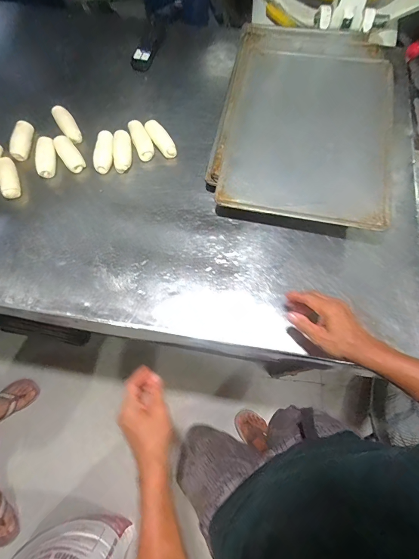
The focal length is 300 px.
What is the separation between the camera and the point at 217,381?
1.236m

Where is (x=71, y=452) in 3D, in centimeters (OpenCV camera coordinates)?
(-54.4, 68.1, 119.5)

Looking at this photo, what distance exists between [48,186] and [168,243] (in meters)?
0.291

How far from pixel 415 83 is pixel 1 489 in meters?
2.692

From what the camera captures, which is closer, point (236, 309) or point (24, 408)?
point (236, 309)

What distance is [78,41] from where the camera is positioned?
815 mm

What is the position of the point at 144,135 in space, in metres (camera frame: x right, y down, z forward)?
(-0.144, -0.319, 0.672)

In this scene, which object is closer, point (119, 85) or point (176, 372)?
point (119, 85)

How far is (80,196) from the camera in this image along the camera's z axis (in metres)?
0.652

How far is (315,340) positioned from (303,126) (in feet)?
1.508

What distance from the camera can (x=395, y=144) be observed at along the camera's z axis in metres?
0.644

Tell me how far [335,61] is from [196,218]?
1.562 feet

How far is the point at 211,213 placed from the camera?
0.638 m

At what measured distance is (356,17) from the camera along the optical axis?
0.758m

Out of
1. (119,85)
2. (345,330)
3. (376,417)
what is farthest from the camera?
(376,417)

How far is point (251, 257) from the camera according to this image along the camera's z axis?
60.1cm

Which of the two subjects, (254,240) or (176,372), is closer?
(254,240)

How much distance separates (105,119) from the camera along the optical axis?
721mm

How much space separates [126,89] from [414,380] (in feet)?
2.780

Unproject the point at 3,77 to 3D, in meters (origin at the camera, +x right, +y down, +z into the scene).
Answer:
(-0.527, -0.516, 0.776)

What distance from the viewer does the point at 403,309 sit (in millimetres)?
566

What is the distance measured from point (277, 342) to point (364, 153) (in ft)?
1.407

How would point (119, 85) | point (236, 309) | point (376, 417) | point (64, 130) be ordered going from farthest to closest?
point (376, 417) > point (119, 85) > point (64, 130) > point (236, 309)
